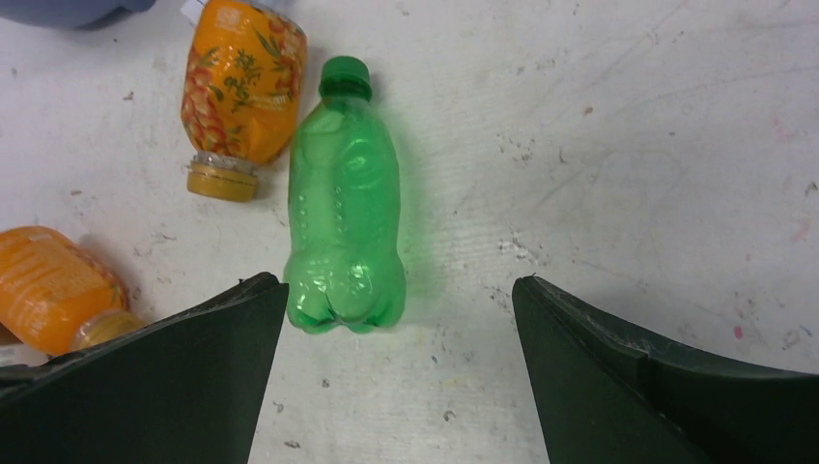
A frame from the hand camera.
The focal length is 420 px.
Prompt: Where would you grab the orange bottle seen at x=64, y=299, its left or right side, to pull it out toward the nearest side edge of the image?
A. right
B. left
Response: B

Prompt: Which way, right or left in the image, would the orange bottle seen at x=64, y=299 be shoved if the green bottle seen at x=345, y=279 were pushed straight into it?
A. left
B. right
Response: A

